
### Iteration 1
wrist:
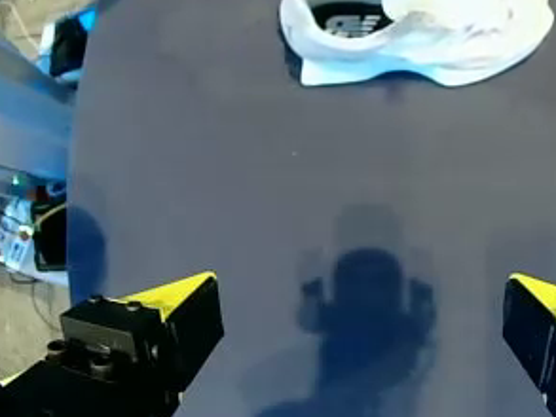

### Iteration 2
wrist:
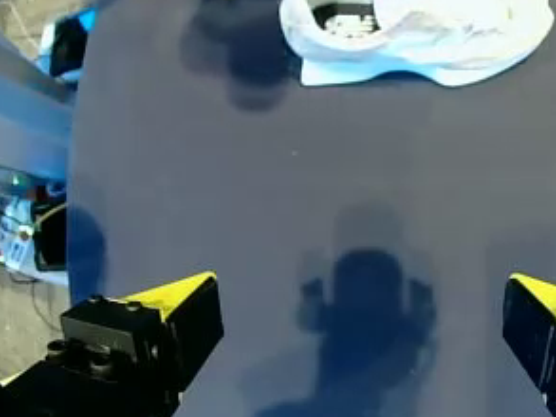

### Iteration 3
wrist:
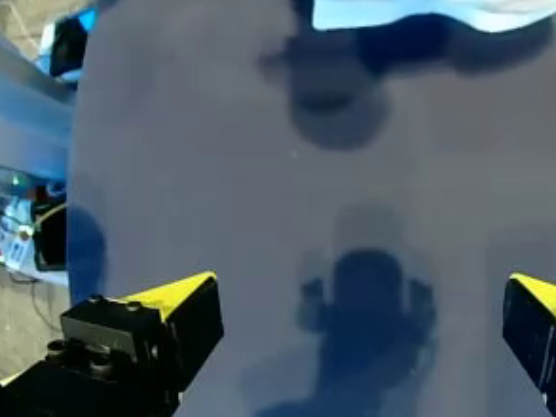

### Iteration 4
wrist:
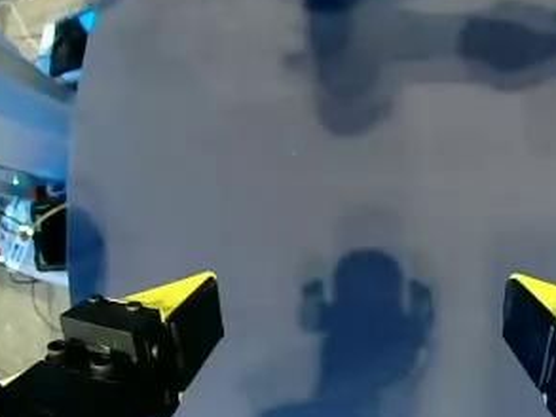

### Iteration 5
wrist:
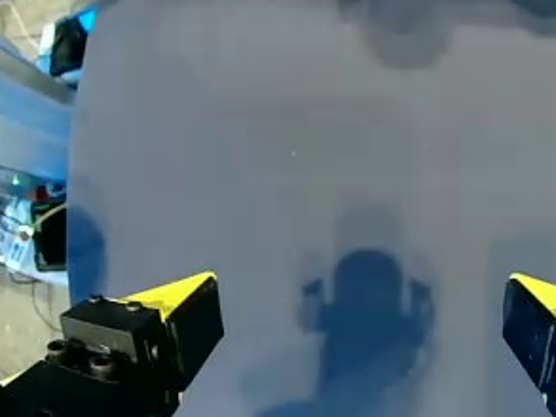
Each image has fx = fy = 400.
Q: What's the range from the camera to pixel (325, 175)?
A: 403mm
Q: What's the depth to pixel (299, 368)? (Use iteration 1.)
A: 403mm
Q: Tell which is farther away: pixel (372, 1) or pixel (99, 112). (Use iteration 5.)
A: Pixel (99, 112)
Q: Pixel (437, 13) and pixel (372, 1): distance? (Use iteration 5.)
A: 76mm
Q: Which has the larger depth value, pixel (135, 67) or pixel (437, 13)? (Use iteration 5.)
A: Pixel (135, 67)
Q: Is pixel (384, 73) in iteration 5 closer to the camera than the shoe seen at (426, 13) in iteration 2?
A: No
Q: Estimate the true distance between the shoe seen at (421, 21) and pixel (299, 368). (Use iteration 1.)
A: 362mm
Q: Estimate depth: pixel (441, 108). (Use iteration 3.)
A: 379mm
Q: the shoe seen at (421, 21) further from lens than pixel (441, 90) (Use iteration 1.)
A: No
